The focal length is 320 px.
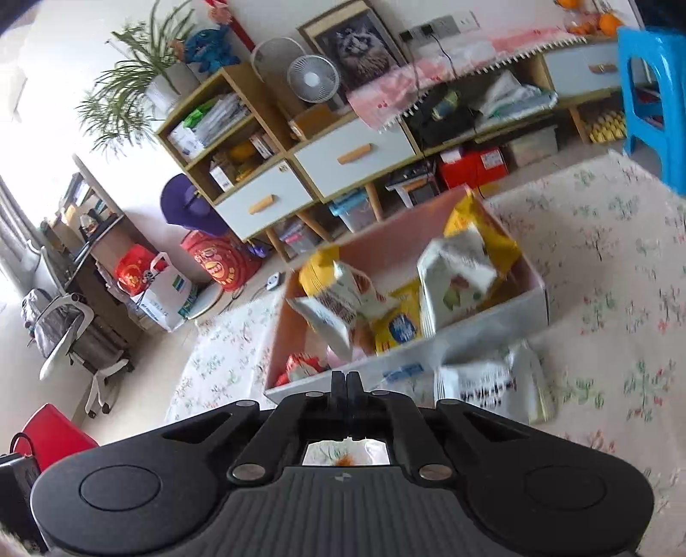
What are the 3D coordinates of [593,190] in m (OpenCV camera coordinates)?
(0.296, -0.134, 0.276)

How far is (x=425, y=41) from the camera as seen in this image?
0.839 m

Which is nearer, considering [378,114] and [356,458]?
[356,458]

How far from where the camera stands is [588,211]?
264 mm

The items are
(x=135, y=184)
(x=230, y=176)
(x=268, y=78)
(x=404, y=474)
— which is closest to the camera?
(x=404, y=474)

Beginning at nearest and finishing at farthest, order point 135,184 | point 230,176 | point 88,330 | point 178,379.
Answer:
point 230,176, point 178,379, point 135,184, point 88,330

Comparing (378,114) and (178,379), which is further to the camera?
(178,379)

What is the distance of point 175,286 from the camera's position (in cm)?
156.2

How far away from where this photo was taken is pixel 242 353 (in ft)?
1.442

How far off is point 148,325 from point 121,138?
1186mm

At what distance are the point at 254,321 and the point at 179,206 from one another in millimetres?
991

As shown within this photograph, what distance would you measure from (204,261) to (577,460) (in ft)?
5.009

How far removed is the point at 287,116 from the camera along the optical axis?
38.98 inches

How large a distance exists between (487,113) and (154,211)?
1634 millimetres

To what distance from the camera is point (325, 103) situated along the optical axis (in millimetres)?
922

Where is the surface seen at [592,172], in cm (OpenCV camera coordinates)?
(32.1, -17.0, 29.4)

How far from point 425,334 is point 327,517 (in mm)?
199

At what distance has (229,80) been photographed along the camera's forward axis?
79.9 cm

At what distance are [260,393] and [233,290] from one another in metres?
1.215

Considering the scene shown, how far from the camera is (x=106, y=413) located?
145.2cm

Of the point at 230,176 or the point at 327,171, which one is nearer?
the point at 327,171

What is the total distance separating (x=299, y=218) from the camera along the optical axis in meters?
1.222

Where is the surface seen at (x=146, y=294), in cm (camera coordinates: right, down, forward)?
(-104.7, -4.2, 145.2)
